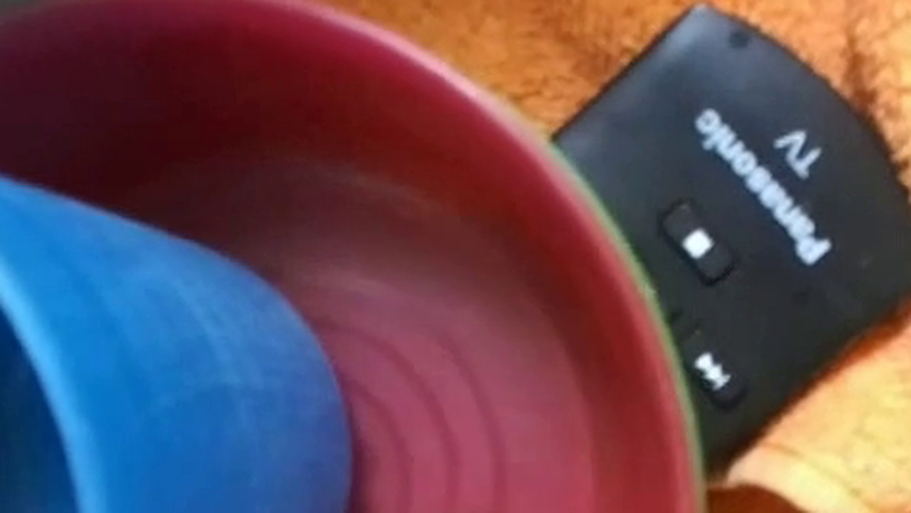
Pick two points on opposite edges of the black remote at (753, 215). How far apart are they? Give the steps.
Real size ~ 5.2 cm
Edges: (667, 28), (826, 373)
Apparent size = sqrt((826 - 667)**2 + (373 - 28)**2) = 380 px
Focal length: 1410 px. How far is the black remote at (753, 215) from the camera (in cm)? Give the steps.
Depth = focal length * real size / apparent size = 1410 * 5.2 / 380 = 19.3 cm
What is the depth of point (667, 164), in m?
0.190
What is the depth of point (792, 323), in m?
0.195
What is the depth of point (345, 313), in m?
0.198
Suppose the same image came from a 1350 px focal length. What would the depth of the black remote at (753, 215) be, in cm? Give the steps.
Depth = focal length * real size / apparent size = 1350 * 5.2 / 380 = 18.5 cm
